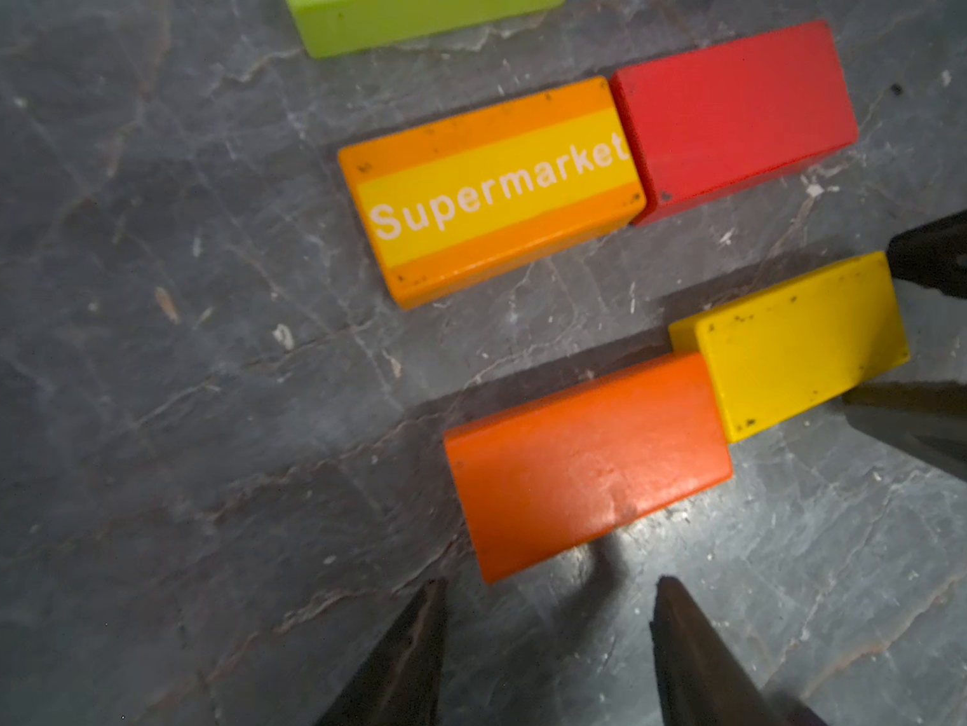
Query: Which gripper-frame move puts the fingers right at the orange block at pixel 586,463? In millimetres, please.
Result: right by 9 mm, up by 31 mm, forward by 9 mm
Query: Which gripper-frame move puts the fingers right at the yellow block at pixel 795,341? In millimetres, please.
Result: right by 61 mm, up by 46 mm, forward by 34 mm
